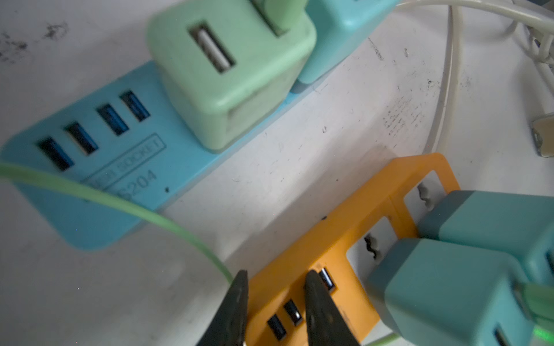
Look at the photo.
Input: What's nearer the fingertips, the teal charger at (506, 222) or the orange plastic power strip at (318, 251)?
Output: the orange plastic power strip
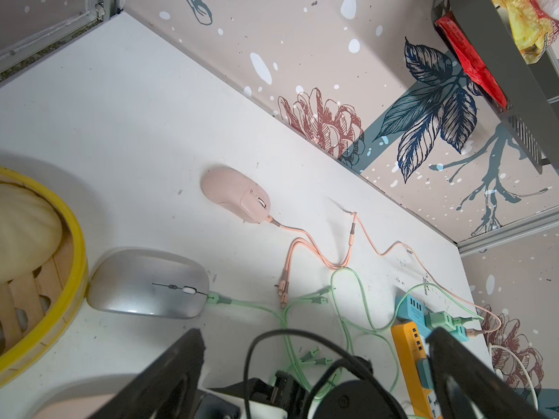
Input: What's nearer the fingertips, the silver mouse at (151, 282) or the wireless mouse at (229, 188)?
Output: the silver mouse
